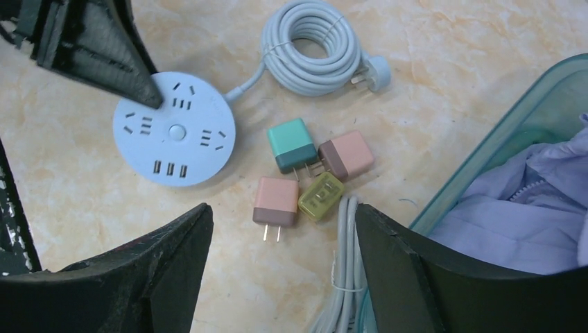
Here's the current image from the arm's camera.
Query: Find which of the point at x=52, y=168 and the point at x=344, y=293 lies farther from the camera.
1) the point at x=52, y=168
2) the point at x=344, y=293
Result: 1
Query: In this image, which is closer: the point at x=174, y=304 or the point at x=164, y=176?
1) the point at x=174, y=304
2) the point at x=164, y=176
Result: 1
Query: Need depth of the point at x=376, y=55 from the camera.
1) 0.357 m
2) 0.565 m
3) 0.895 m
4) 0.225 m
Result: 1
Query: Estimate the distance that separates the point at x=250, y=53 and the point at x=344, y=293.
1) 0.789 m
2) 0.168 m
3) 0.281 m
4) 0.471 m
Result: 3
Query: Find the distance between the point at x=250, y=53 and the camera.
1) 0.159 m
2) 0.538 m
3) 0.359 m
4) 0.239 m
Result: 3
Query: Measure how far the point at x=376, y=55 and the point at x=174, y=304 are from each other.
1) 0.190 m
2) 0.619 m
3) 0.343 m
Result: 3
